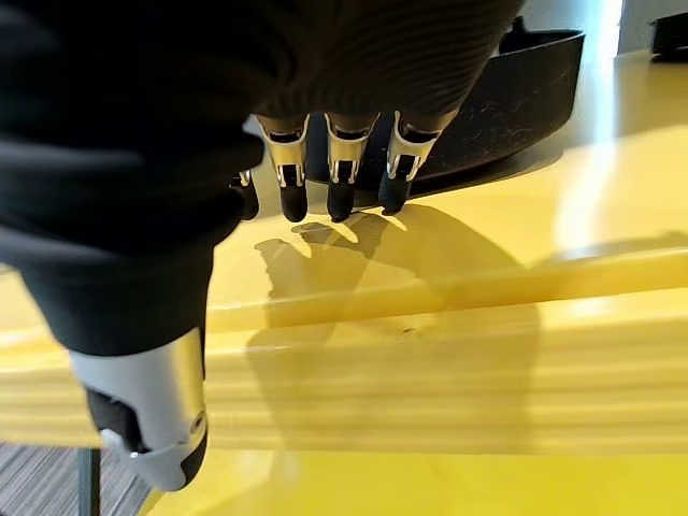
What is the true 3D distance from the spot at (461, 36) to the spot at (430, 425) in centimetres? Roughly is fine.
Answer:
10
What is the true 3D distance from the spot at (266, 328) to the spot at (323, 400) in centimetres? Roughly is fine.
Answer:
3
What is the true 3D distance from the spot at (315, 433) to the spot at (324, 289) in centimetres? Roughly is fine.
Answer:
5
